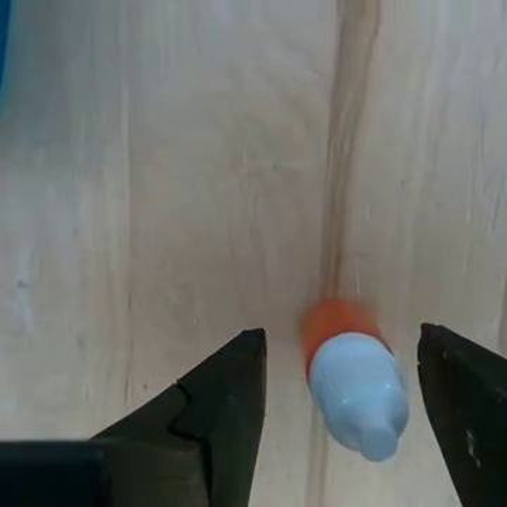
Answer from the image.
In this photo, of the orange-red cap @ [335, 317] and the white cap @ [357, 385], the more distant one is the orange-red cap.
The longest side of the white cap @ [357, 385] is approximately 2.7 cm.
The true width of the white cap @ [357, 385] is 1.7 cm.
